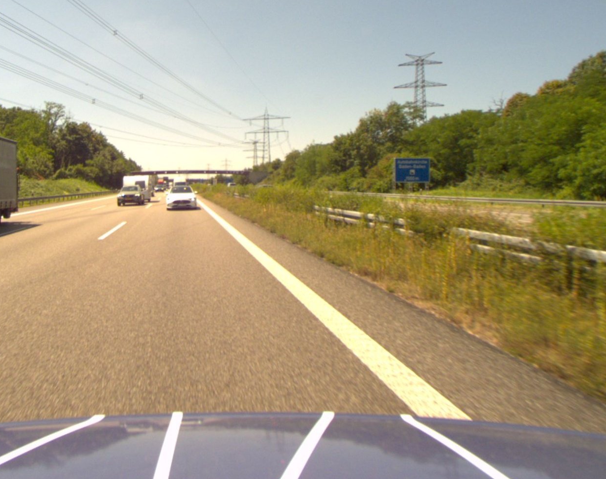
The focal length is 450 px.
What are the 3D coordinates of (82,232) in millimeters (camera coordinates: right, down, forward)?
(-7762, -129, 14383)

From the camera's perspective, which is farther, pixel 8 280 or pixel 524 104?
pixel 524 104

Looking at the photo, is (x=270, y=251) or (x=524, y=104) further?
(x=524, y=104)

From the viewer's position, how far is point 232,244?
1192 cm

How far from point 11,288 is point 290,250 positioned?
20.4ft

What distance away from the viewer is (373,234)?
8.72 metres

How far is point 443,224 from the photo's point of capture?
7.99m

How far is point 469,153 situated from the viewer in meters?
66.1

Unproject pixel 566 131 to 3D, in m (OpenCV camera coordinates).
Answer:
(21.15, -9.58, 44.88)

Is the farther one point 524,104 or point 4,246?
point 524,104

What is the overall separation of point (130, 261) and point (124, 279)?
1.92 meters

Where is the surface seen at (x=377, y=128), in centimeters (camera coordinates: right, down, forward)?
(965, -1609, 6782)

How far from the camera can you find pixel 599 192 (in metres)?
38.8

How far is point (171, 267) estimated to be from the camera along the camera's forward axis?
8586 millimetres

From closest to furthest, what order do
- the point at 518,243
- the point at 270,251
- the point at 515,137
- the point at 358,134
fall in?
the point at 518,243 < the point at 270,251 < the point at 515,137 < the point at 358,134

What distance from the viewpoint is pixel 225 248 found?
11.2m

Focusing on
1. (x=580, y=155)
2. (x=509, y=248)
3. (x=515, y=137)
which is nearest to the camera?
(x=509, y=248)

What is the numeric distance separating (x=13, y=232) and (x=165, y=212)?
33.9ft

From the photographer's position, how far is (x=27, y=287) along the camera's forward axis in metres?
6.58

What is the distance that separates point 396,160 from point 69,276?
4854 cm

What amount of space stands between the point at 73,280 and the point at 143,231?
7.98m

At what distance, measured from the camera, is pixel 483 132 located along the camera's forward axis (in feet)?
195

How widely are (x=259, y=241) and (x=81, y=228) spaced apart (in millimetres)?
8008
